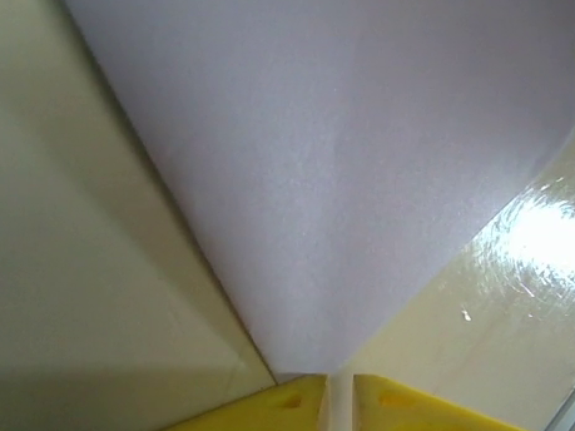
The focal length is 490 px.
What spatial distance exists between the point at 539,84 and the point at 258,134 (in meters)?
0.07

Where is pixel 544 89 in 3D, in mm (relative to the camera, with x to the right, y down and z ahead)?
(58, -29, 107)

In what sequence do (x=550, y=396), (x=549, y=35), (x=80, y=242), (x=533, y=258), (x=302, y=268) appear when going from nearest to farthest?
(x=80, y=242)
(x=302, y=268)
(x=549, y=35)
(x=533, y=258)
(x=550, y=396)

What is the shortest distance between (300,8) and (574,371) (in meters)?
0.19

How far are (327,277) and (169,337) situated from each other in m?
0.03

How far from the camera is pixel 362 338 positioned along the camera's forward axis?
0.10m

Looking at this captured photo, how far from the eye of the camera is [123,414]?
0.226 feet

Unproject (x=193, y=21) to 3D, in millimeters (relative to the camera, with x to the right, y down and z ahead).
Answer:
(-11, -22, 57)

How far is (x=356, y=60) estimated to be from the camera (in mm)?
72

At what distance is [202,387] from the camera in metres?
0.08

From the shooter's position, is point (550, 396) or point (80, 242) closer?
point (80, 242)

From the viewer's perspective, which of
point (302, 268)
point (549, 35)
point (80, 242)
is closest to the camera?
point (80, 242)

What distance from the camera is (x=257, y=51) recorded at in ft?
0.20

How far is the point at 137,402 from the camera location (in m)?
0.07

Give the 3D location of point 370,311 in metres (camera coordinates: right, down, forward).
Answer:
(0.016, 0.018, 0.094)

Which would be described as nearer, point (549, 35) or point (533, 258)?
point (549, 35)

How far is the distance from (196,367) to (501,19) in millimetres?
82

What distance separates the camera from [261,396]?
8.2 centimetres

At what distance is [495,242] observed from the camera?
11.5 cm

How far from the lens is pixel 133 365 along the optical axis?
0.221 feet

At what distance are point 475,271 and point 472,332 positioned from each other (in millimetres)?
19

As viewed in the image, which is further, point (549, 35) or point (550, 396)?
point (550, 396)
